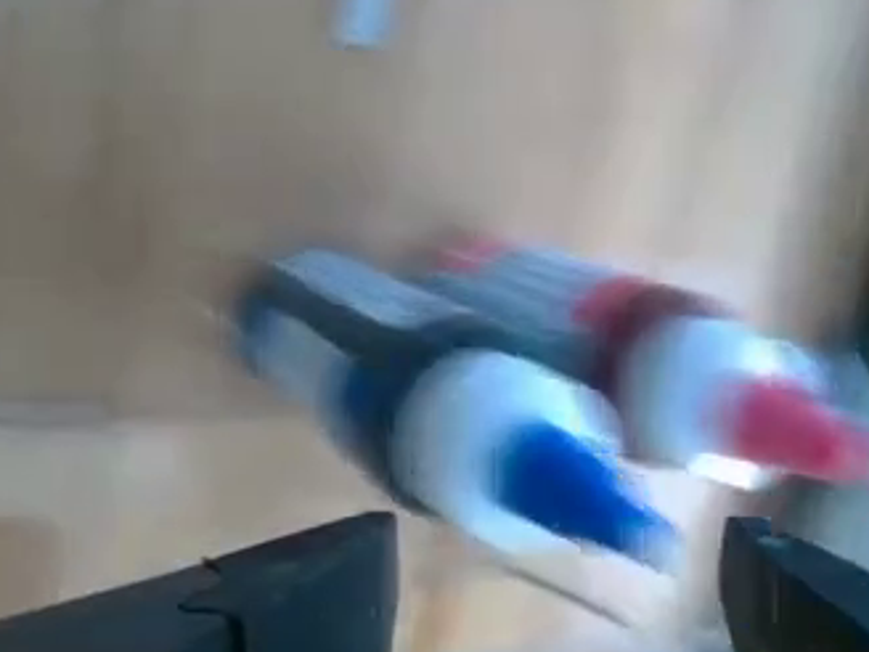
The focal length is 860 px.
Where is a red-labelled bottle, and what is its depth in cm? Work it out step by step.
Pixel: (714, 388)
Edge pixels: (624, 430), (696, 294)
Apparent span = √((696 − 624)² + (430 − 294)²) = 154 px
True span ≈ 2.7 cm
Distance from the camera = focal length × true span ÷ apparent span = 860 × 2.7 ÷ 154 = 15.1 cm
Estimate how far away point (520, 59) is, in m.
0.216
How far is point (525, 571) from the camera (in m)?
0.272
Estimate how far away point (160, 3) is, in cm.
16.9
